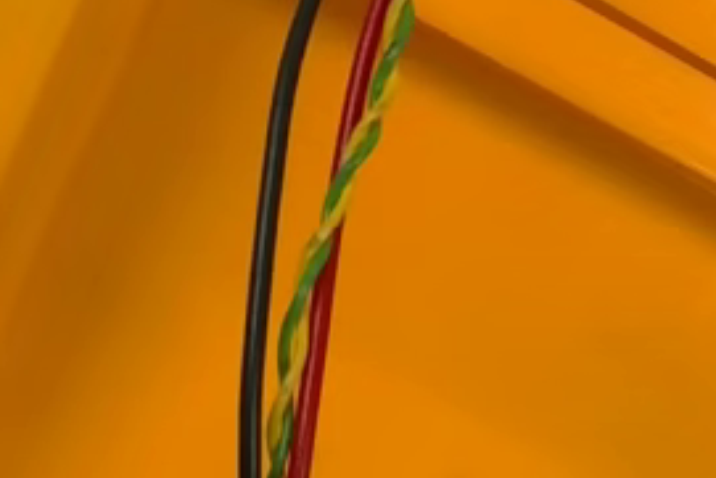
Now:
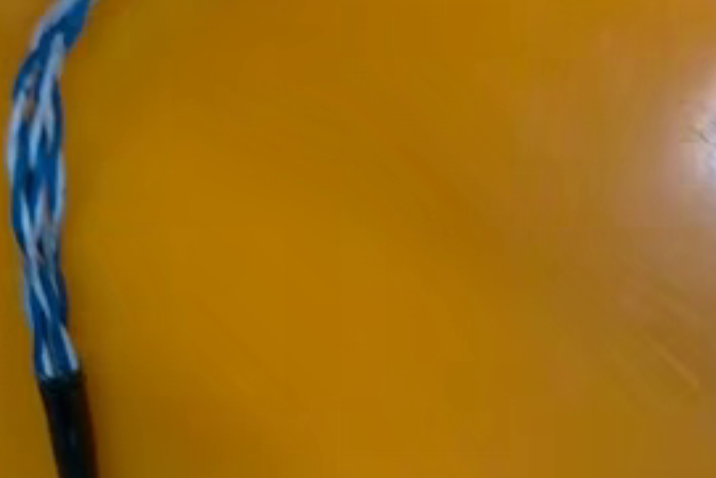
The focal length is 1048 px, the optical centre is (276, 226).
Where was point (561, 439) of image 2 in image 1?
out of view
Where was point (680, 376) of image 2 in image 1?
out of view
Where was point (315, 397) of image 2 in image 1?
out of view
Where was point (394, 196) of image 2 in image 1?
out of view
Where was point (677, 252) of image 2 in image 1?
out of view
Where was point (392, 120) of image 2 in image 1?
out of view
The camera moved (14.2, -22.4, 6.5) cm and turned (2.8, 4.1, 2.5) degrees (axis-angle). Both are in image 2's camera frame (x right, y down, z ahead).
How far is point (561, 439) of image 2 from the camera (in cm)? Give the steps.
Same point in image 1: out of view, so can't triangulate
Depth by eye: about 14.2 cm
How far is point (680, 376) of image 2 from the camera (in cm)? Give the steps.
Same point in image 1: out of view, so can't triangulate
Depth by eye: about 14.1 cm
